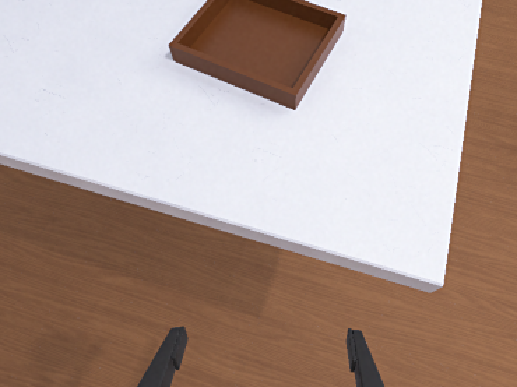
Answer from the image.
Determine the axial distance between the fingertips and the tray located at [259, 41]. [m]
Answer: Ignoring sideways offset, the tray located at [259, 41] is ahead of the fingertips along the gripper's pointing direction by 0.330 meters.
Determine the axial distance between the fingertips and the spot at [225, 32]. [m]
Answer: Ignoring sideways offset, the spot at [225, 32] is ahead of the fingertips along the gripper's pointing direction by 0.339 meters.
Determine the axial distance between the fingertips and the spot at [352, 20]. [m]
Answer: Ignoring sideways offset, the spot at [352, 20] is ahead of the fingertips along the gripper's pointing direction by 0.368 meters.
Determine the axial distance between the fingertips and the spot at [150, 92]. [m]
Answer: Ignoring sideways offset, the spot at [150, 92] is ahead of the fingertips along the gripper's pointing direction by 0.268 meters.
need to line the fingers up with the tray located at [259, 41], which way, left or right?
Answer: To line up with the tray located at [259, 41], the gripper must shift left.
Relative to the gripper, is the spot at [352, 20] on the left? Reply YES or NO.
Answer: NO
